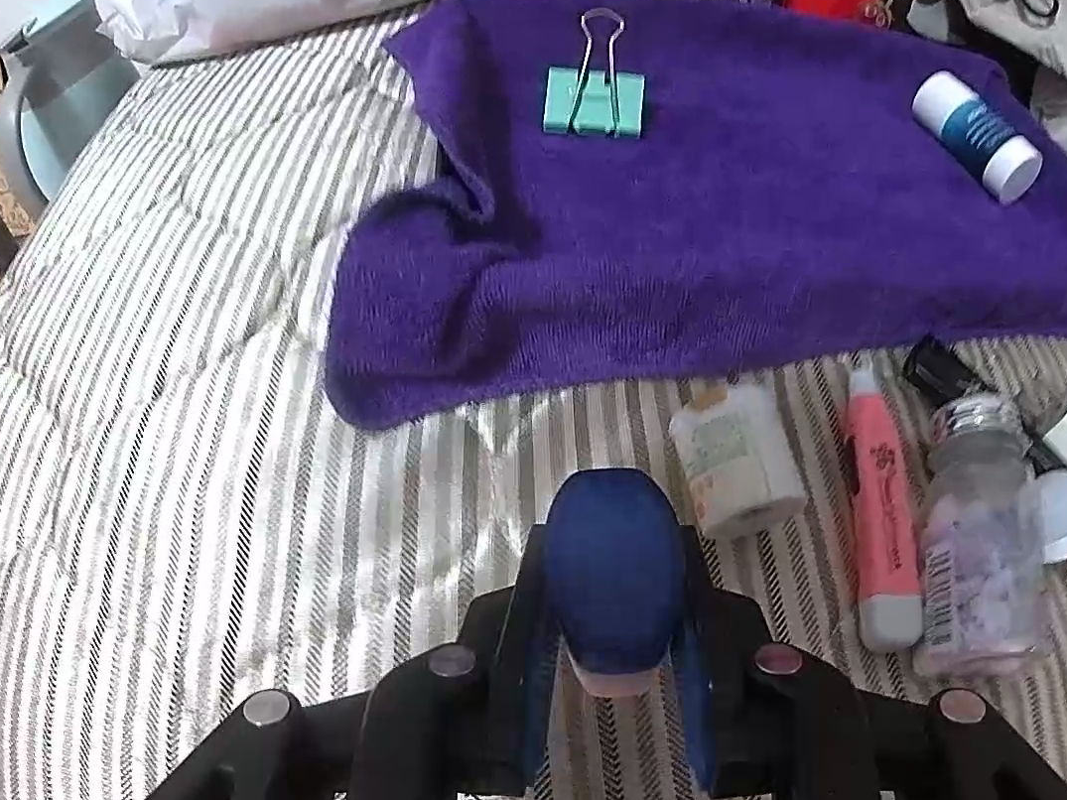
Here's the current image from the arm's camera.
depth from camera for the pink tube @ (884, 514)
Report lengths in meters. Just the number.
0.155
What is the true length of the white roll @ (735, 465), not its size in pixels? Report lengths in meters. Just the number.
0.039
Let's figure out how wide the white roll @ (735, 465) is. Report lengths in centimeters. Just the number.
2.7
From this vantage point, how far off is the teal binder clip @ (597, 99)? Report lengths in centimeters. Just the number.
23.7
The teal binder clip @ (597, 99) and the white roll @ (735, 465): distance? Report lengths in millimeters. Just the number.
172
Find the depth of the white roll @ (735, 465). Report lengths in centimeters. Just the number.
14.2
